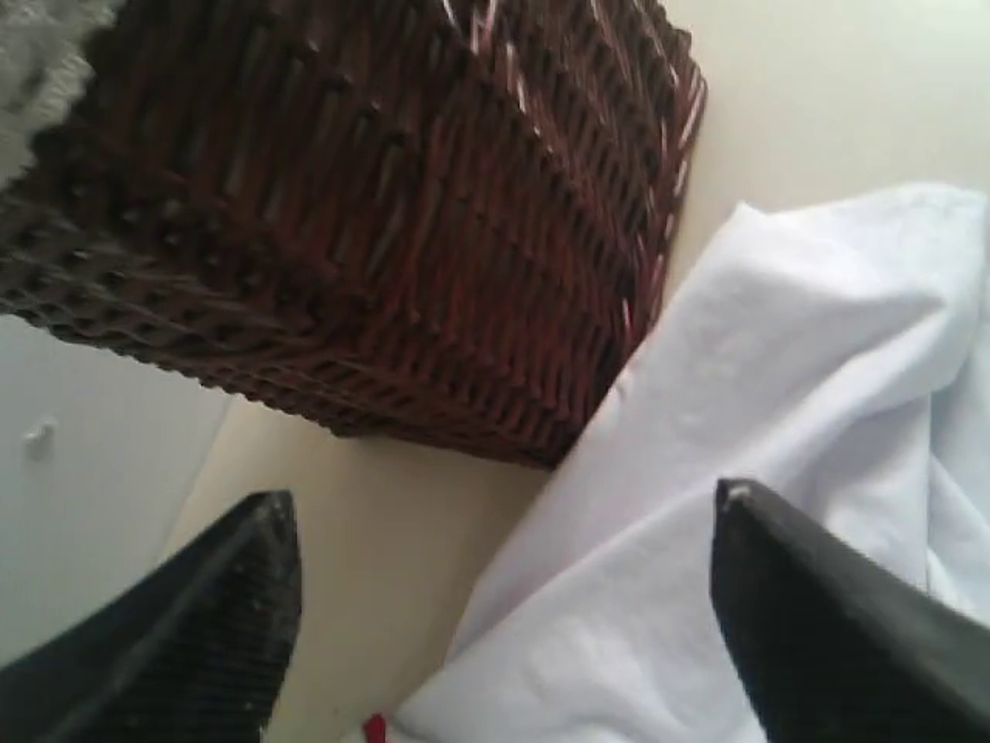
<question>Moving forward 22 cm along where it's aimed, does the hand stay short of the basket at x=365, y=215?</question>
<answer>nope</answer>
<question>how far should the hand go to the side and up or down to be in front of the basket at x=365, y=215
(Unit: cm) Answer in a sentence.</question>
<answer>Pointing the fingers straight at the basket at x=365, y=215 calls for a shift of 4.4 cm left and 2.1 cm up.</answer>
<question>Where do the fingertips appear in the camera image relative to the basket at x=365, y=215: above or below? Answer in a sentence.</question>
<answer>The fingertips appear below the basket at x=365, y=215 in the camera image.</answer>
